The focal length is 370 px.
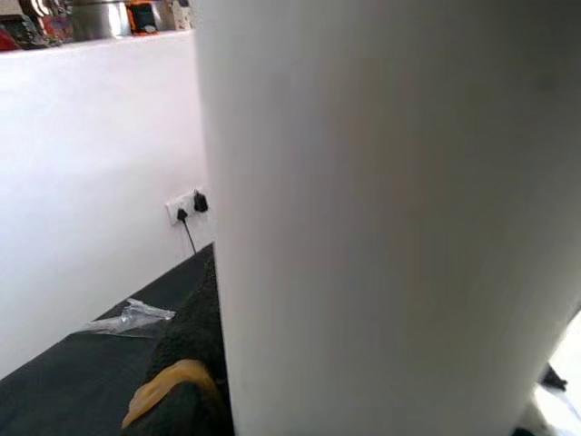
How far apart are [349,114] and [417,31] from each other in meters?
0.012

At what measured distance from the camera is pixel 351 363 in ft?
0.197

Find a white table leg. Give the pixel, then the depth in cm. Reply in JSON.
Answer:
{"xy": [381, 219], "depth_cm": 5.1}

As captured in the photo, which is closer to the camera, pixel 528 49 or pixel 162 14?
pixel 528 49

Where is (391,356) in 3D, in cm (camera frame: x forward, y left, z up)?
(5.9, -1.6, -2.3)

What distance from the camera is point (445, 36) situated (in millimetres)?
43

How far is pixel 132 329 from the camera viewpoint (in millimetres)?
262

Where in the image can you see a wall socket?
(188,205)

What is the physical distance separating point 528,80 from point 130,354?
0.269m

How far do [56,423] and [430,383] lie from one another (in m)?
0.241

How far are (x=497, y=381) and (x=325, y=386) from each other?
0.096 feet

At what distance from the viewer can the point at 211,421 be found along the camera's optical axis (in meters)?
0.063

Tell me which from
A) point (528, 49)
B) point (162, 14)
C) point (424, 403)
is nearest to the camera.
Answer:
point (528, 49)

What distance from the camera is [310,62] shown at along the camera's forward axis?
0.046m

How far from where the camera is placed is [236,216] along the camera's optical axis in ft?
0.193

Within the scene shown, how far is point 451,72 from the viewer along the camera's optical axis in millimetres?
44

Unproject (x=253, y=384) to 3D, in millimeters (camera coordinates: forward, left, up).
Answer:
(68, 7, -32)

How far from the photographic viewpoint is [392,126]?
0.154 feet

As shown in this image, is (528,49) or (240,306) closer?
(528,49)
